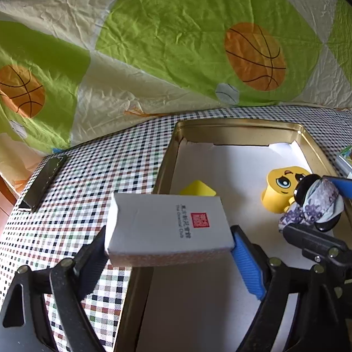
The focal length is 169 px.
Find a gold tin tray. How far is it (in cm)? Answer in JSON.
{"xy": [231, 124], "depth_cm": 22.0}
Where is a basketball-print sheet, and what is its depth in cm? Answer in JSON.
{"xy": [164, 49], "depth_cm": 23.1}
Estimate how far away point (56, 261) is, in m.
0.163
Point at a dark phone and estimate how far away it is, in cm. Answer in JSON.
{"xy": [45, 182], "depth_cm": 27.8}
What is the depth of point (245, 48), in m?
0.223
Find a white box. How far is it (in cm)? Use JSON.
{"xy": [168, 226], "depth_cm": 9.6}
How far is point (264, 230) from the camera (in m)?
0.144
